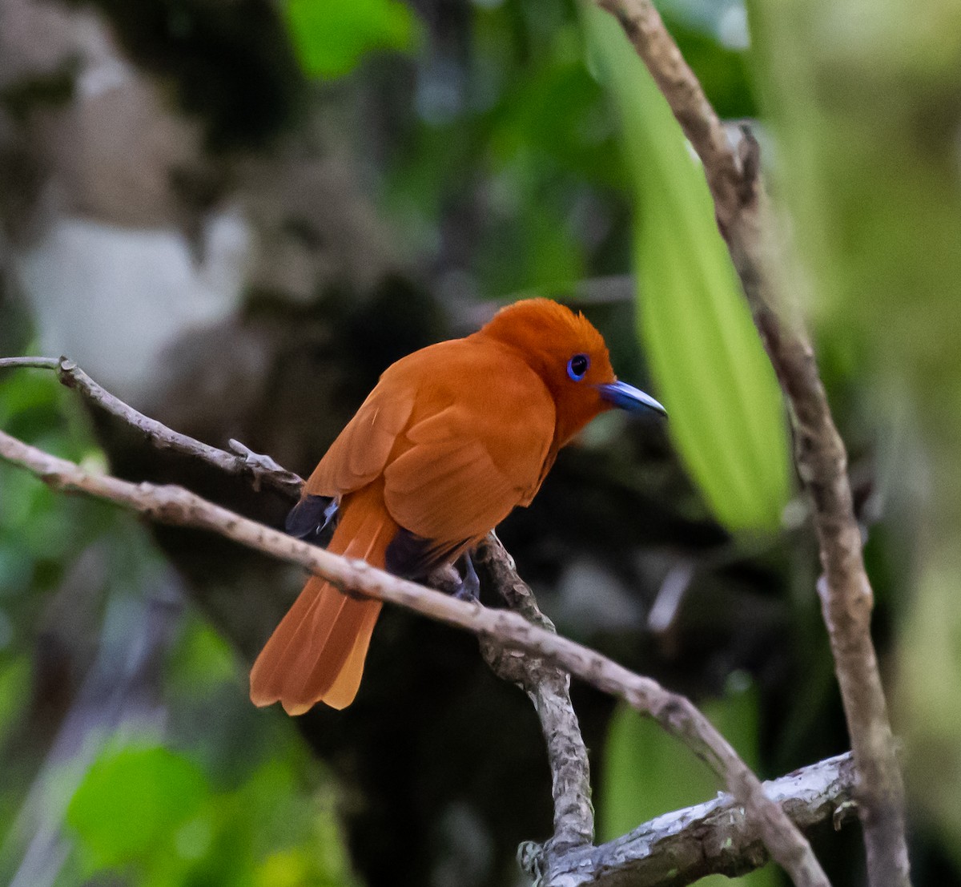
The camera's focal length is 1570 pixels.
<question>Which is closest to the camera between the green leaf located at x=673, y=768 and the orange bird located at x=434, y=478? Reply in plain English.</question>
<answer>The orange bird is nearer.</answer>
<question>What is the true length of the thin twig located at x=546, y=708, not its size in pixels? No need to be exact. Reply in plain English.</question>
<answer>11 centimeters, roughly.</answer>
